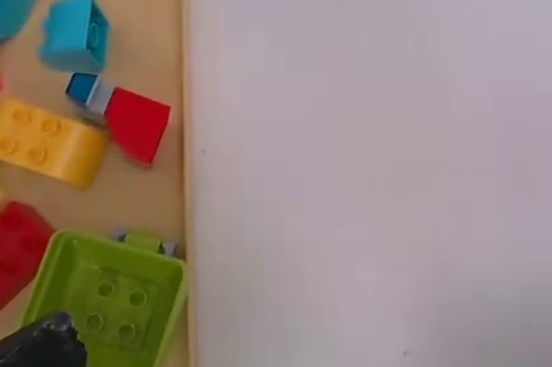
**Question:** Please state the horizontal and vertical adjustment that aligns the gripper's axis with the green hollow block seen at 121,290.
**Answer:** 98 millimeters to the left; 95 millimeters down.

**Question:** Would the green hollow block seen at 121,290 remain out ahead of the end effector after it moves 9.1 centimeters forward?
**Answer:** Yes.

